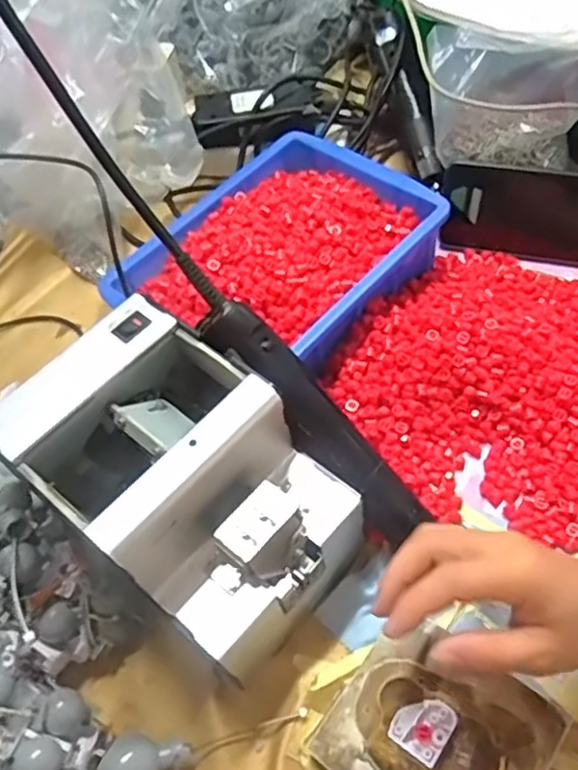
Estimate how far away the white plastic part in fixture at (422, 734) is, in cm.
36.9
